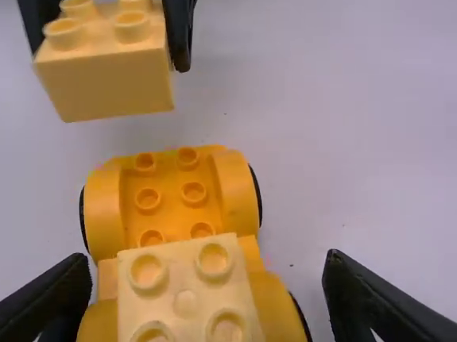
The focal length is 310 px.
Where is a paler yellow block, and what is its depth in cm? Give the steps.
Location: (102, 60)
Endpoints: (34, 63), (167, 48)
Apparent size = sqrt((167 - 34)^2 + (63 - 48)^2) = 134 px
Actual size: about 3.1 cm
Distance = focal length * actual size / apparent size = 310 * 3.1 / 134 = 7.2 cm
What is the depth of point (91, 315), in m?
0.076
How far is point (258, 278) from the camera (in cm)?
8.2
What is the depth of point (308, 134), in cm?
16.3
